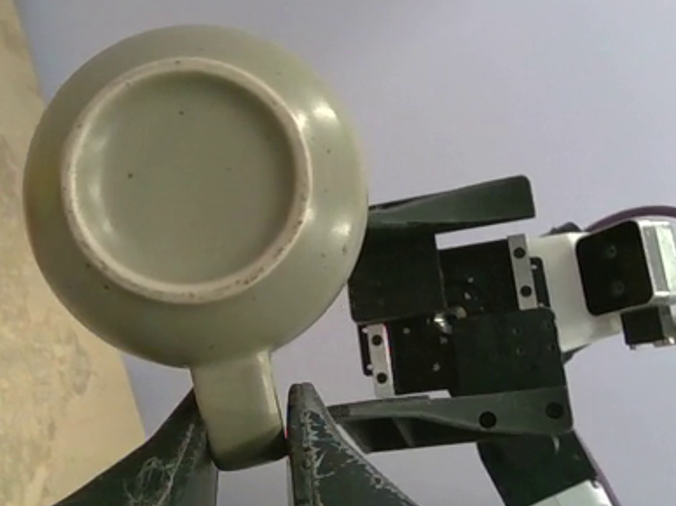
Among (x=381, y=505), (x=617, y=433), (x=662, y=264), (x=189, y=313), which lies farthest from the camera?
(x=617, y=433)

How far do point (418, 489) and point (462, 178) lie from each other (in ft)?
1.125

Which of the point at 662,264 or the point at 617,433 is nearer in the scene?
the point at 662,264

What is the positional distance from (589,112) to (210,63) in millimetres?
688

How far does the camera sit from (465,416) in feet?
0.932

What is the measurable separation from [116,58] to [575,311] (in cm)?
29.2

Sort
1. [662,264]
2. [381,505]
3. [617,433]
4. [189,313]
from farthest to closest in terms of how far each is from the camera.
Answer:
[617,433], [662,264], [189,313], [381,505]

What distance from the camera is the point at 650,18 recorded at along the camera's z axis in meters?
0.722

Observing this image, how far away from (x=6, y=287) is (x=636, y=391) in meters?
0.617

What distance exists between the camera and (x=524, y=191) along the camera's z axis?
341mm

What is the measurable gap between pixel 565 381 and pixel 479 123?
1.562 feet

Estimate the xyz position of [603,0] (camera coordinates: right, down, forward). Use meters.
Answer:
(0.275, -0.261, 0.732)

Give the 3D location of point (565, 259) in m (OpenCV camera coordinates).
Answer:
(0.116, 0.003, 0.356)

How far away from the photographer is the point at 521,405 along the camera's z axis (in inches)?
11.64

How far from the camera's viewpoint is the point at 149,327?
0.110 meters

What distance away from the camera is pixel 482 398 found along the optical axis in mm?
291

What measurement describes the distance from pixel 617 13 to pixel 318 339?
0.465m

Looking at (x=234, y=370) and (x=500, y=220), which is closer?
(x=234, y=370)

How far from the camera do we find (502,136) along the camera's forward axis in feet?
2.433

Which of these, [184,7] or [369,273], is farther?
[184,7]

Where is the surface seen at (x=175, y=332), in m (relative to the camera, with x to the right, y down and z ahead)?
(-0.027, 0.013, 0.110)

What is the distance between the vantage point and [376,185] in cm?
75.9

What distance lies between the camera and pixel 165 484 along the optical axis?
0.087 m
